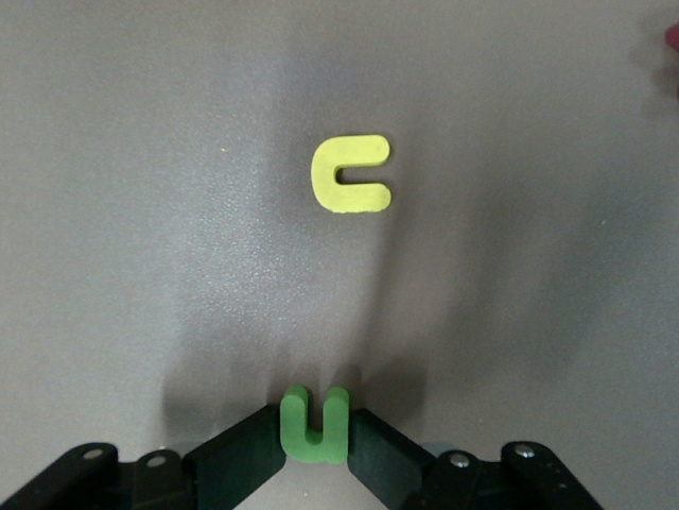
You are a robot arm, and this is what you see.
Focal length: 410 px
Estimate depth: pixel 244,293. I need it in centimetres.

14.0 cm.

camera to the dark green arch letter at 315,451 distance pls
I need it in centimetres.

13.6 cm.

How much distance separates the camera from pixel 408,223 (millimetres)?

135 mm.

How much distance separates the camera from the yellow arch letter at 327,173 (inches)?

5.0 in.

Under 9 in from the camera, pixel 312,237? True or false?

True.

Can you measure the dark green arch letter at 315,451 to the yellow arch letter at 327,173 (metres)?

0.091 m.

